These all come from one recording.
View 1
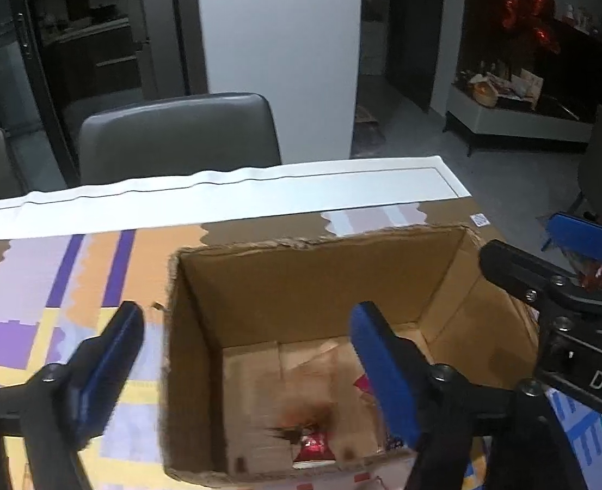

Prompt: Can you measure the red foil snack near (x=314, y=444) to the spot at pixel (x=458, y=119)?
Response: 2475 millimeters.

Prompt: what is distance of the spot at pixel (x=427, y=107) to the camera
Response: 2510 millimeters.

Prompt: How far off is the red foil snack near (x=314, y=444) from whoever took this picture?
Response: 242 millimeters.

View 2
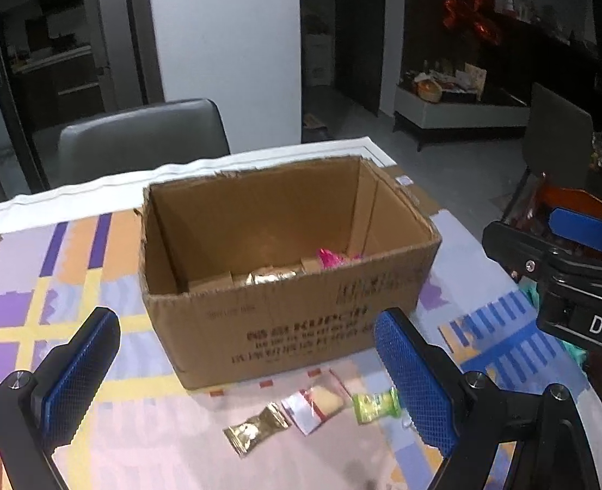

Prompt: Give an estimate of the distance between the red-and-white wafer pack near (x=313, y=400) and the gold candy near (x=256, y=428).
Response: 59 millimeters.

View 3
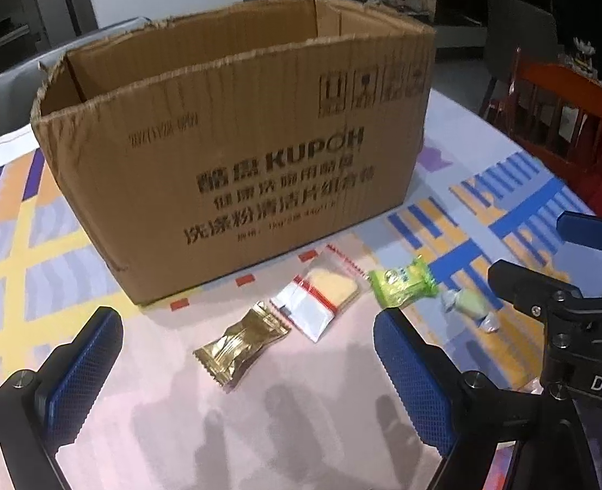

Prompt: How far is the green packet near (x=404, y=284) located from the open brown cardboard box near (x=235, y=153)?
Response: 138 millimeters.

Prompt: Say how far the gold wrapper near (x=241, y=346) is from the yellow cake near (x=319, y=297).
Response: 59 millimeters.

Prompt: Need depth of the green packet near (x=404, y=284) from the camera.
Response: 219 millimeters.

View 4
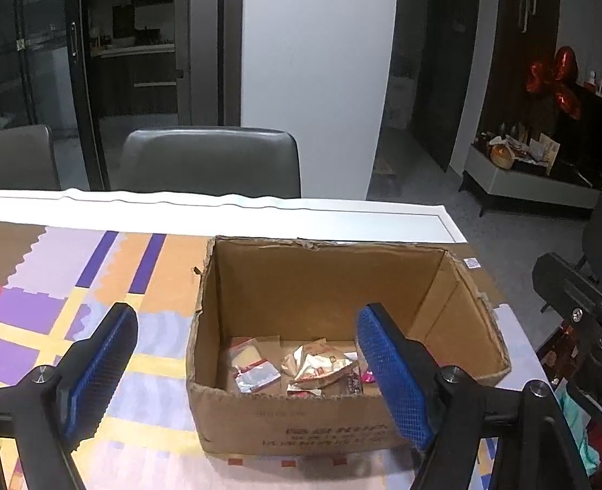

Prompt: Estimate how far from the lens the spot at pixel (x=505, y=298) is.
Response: 477 millimeters.

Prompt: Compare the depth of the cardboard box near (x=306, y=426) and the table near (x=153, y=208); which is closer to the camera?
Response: The cardboard box.

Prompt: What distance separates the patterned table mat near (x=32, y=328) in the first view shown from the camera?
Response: 305 millimeters.

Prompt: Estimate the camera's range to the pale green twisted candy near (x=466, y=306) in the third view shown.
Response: 211 millimeters.

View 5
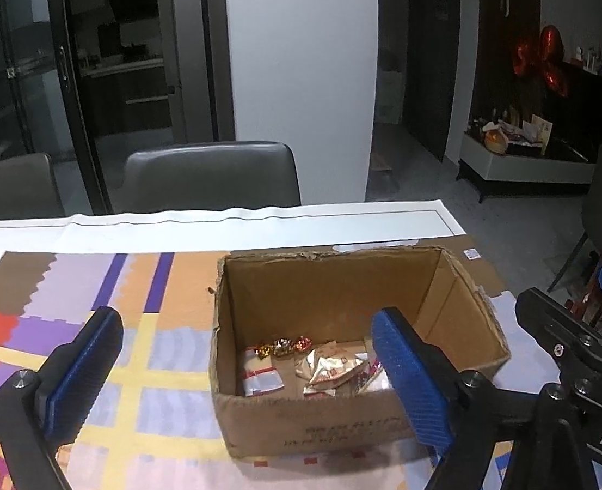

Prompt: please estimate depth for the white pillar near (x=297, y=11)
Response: 1027 millimeters.

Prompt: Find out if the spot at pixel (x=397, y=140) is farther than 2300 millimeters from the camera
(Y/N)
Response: Y.

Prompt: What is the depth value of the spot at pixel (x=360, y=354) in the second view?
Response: 344 millimeters.

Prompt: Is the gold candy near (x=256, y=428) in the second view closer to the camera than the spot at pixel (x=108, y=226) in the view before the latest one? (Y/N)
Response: Y.

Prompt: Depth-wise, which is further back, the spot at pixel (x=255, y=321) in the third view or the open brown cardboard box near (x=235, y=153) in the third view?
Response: The spot at pixel (x=255, y=321) in the third view.

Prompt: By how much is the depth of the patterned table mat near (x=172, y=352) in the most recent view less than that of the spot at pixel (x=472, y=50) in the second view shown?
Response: 1737 millimeters.

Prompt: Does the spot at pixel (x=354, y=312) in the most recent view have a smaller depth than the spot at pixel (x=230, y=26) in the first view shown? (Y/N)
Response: Y.

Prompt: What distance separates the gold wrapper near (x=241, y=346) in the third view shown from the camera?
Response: 192 millimeters.

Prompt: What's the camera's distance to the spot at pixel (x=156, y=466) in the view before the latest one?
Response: 243 millimeters.

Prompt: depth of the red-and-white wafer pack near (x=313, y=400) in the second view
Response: 293 millimeters.

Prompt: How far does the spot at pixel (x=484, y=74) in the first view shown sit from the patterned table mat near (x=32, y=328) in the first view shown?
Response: 2573 millimeters.

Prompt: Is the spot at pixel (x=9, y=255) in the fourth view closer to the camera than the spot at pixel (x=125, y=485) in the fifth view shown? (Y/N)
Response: N.

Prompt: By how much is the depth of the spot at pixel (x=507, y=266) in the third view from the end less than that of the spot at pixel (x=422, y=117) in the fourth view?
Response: 2936 millimeters.

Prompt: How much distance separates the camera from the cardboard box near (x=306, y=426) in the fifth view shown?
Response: 228 millimeters.

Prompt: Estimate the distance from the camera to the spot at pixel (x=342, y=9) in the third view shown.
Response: 229 millimeters.

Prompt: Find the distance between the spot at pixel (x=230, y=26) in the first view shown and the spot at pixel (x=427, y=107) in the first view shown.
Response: 2065 millimeters.

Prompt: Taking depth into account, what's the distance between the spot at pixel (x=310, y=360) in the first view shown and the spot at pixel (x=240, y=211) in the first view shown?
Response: 252 millimeters.

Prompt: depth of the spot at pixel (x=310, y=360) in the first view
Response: 308 millimeters.

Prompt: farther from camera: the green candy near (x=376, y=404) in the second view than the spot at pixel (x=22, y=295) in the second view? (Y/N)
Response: N.

